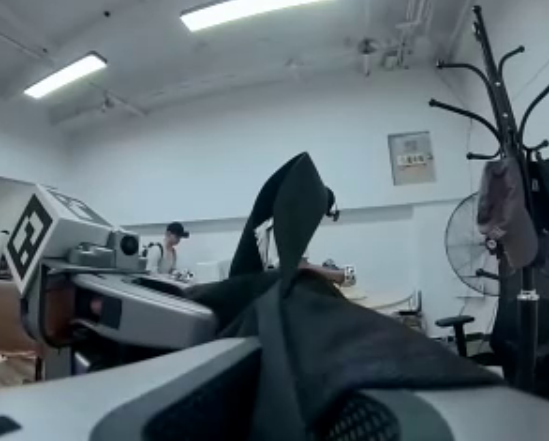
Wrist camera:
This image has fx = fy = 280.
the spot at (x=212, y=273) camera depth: 2.84 m.
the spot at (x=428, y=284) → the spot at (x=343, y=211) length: 1.18 m.
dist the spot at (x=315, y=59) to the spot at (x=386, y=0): 0.95 m.
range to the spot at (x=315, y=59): 2.76 m.
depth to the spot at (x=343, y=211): 2.97 m.
